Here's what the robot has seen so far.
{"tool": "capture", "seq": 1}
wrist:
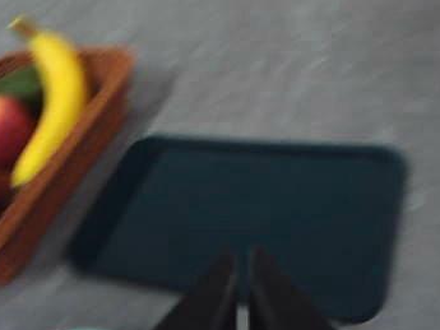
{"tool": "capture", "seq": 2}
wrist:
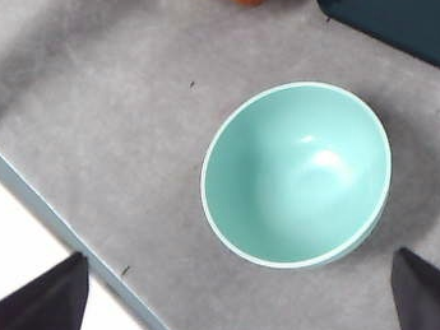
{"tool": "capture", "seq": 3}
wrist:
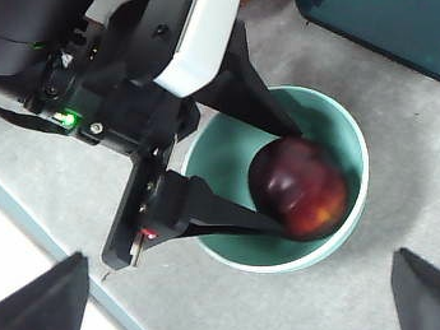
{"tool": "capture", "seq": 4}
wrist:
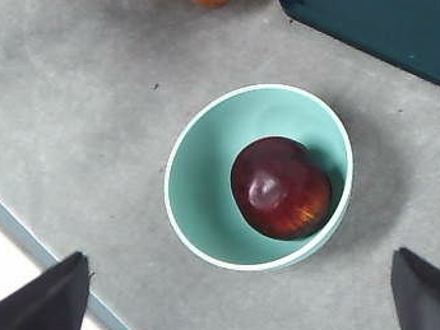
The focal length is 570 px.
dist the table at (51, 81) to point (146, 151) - 131 millimeters
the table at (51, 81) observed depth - 517 millimeters
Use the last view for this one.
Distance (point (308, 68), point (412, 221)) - 138 millimeters
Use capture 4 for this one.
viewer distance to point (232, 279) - 386 millimeters
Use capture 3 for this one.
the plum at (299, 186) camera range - 326 millimeters
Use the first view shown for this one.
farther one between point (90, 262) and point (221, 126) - Point (221, 126)
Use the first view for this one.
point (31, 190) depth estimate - 479 millimeters
